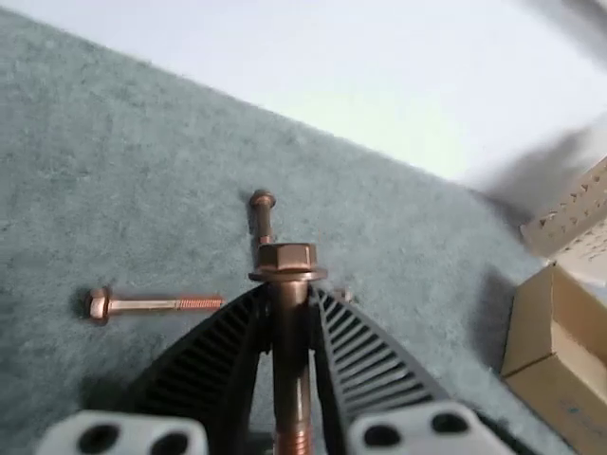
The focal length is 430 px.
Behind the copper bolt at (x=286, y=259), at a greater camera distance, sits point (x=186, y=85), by 30.4 centimetres.
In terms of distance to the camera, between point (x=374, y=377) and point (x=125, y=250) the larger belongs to point (x=125, y=250).
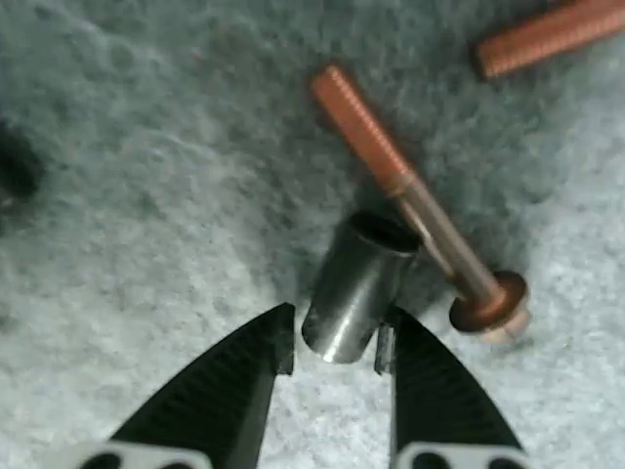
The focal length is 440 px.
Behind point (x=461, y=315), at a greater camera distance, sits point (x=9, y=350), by 2.4 centimetres.
